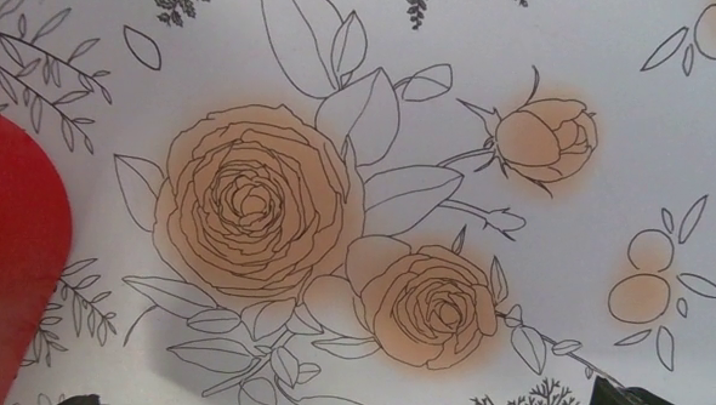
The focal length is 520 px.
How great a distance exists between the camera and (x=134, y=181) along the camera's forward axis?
101mm

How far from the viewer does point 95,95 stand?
99mm

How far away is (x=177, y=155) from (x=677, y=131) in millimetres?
96

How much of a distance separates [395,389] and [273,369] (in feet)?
0.087

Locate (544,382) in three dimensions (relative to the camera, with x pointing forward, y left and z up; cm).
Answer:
(10.9, -4.0, -3.9)

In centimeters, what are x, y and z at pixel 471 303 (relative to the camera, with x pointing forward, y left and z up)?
(10.6, -2.3, -2.1)

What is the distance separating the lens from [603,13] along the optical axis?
0.317 ft

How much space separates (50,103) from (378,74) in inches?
2.45

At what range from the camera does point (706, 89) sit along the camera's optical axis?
99mm

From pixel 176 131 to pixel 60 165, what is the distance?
2.4cm

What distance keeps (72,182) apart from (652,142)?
11.3cm

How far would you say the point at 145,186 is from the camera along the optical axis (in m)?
0.102

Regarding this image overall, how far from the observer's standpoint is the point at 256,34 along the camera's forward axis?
3.82 inches

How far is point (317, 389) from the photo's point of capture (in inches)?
4.31

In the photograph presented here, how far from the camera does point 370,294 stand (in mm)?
106

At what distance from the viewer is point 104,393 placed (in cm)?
10.9

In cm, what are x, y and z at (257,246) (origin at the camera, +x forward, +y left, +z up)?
(10.4, 2.0, -0.9)

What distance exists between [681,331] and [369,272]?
6.7 cm
